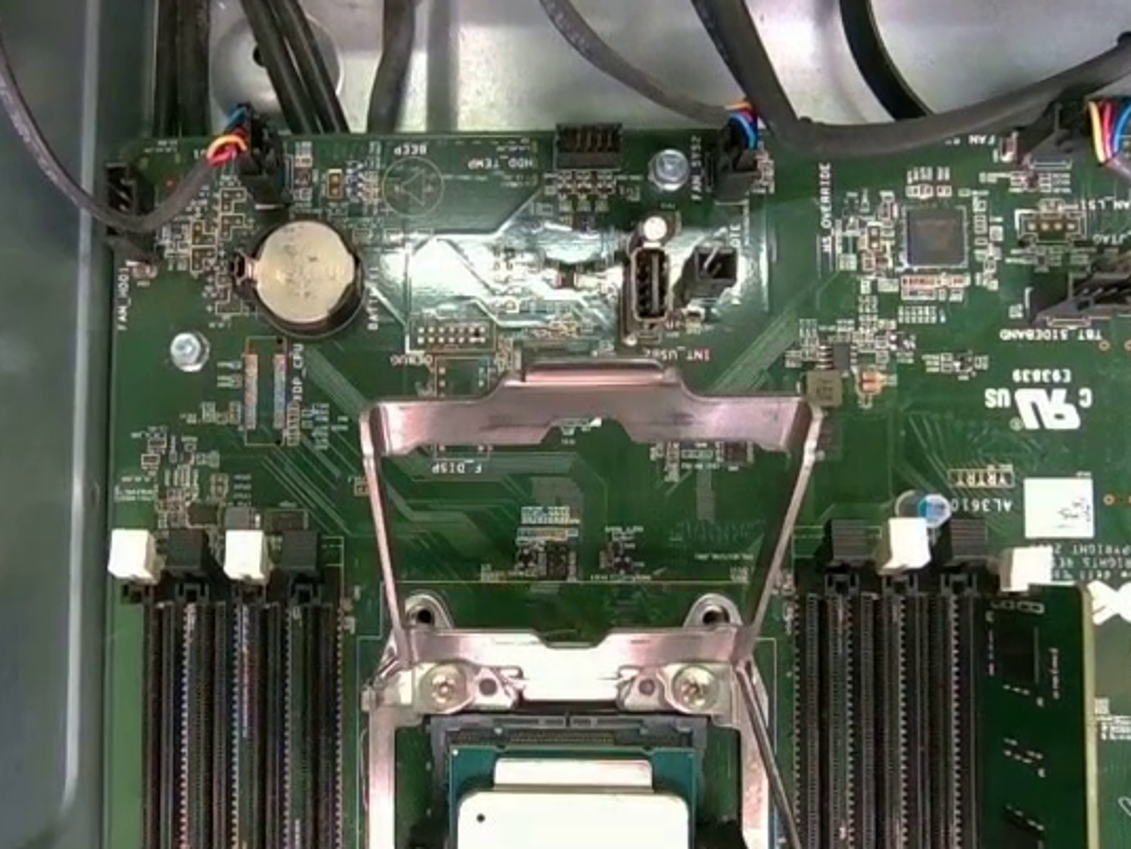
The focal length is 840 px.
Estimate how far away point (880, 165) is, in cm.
16.3
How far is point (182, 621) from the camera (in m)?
0.159
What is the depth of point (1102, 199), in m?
0.161
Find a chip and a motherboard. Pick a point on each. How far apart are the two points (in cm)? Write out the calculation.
Chip: at (933, 231), depth ~ 16.1 cm
Motherboard: at (956, 300), depth ~ 16.1 cm
Gap in the image plane ~ 1.4 cm
Depth gap = 16.1 - 16.1 = 0.0 cm
Distance = sqrt(gap in the image plane**2 + depth gap**2) = sqrt(1.4**2 + 0.0**2) = 1.4 cm
